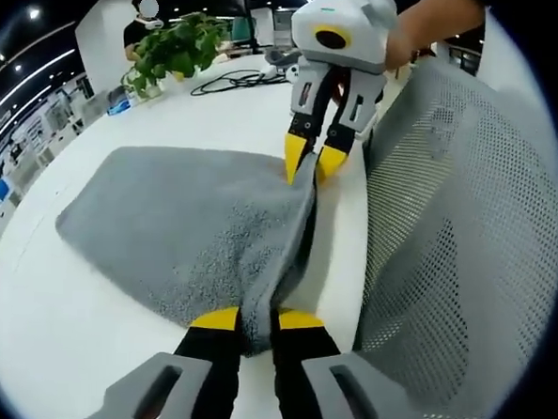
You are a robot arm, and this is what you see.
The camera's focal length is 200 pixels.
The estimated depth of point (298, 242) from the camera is 147 mm.
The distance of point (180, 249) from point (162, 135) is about 284 mm.
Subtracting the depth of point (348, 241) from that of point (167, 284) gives -35 mm.
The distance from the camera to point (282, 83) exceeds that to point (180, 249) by 352 mm.
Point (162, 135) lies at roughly 316 mm from the camera.
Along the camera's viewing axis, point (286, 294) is 131 mm out.
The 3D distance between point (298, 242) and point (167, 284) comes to 105 mm.
